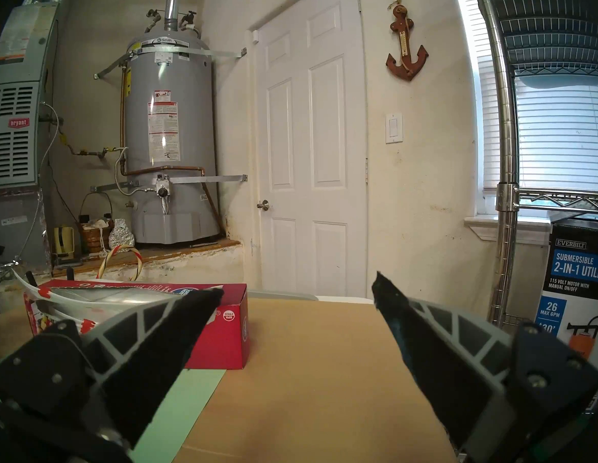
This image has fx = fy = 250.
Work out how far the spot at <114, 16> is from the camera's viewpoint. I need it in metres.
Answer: Around 1.540 m
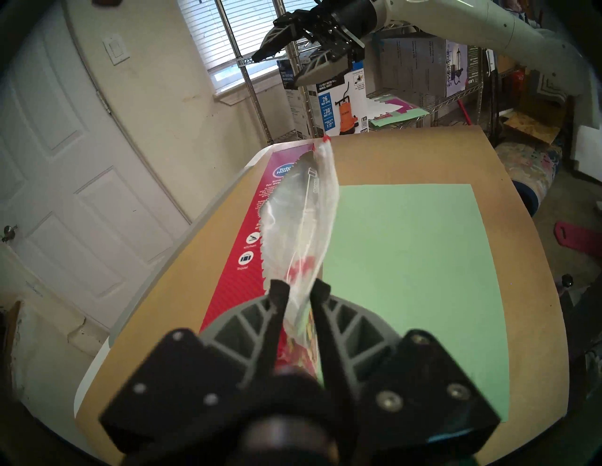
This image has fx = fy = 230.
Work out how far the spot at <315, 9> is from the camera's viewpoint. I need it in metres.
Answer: Around 0.272 m
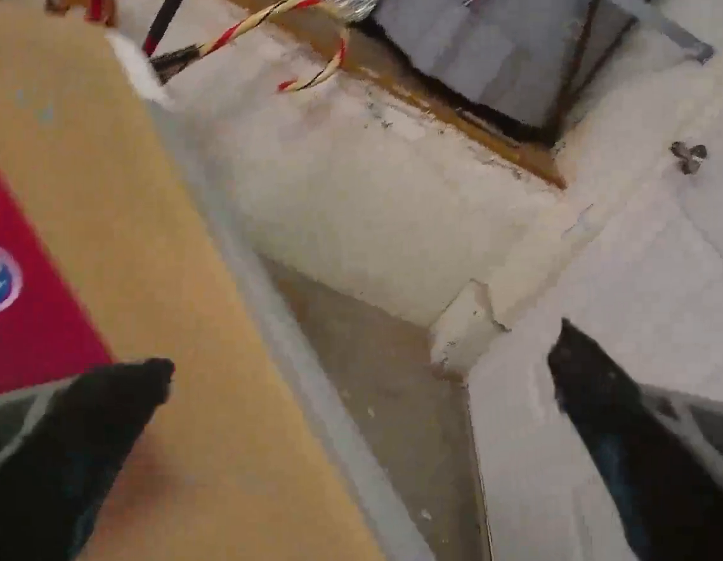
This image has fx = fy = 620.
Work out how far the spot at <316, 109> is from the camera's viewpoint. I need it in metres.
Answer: Around 1.426 m
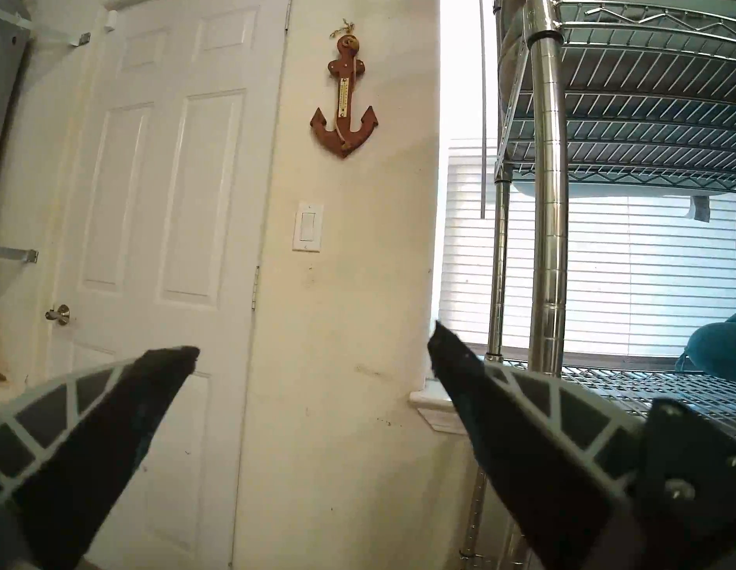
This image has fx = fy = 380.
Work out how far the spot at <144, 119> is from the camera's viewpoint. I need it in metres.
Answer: Around 1.073 m
